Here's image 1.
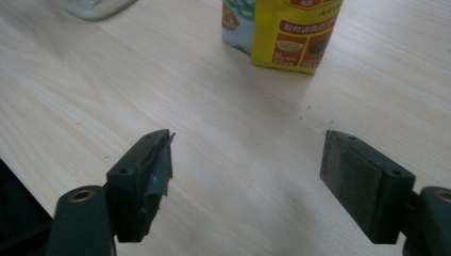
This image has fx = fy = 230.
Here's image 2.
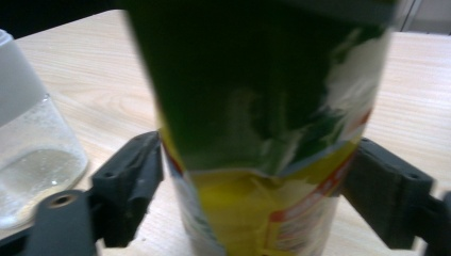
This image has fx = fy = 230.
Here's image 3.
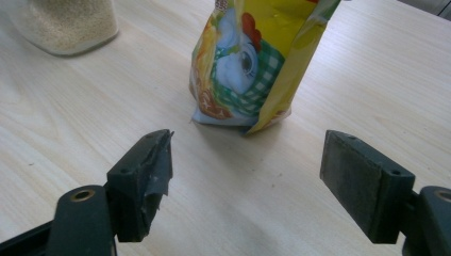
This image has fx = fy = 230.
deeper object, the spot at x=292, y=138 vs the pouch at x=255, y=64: The spot at x=292, y=138.
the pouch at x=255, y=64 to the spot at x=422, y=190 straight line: 7.5 centimetres.
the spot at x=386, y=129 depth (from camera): 20.8 centimetres.
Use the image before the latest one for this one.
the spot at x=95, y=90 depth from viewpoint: 28.5 centimetres.
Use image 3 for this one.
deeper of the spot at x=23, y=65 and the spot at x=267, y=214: The spot at x=23, y=65.
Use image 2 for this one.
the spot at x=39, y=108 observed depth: 14.2 centimetres.
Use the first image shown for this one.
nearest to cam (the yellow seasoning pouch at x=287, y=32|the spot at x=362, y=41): The yellow seasoning pouch at x=287, y=32.
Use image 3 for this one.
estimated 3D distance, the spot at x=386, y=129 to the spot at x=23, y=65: 31.9 centimetres.
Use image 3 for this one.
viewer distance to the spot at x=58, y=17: 19.0 centimetres.
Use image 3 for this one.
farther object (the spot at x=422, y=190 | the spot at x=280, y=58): The spot at x=280, y=58.
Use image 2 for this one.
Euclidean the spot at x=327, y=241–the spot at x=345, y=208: 2.8 centimetres.
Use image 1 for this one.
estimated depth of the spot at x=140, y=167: 6.5 centimetres.
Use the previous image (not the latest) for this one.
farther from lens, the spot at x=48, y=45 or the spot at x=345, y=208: The spot at x=48, y=45.
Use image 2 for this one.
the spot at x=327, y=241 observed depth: 13.5 centimetres.
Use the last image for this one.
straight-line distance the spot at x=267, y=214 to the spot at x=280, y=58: 9.7 centimetres.
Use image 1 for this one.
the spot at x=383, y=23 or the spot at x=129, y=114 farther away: The spot at x=383, y=23.
